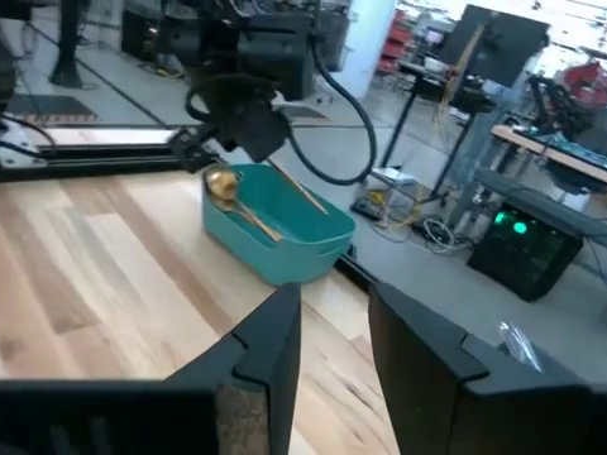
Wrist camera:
[request] Say whether the teal bin at pixel (296, 259) is left of the gripper. Yes or no?
[reply] yes
[request] If we only count the gripper's forward direction, how far is the teal bin at pixel (296, 259) from the fingertips in cm? No need to be exact.
[reply] ~35 cm
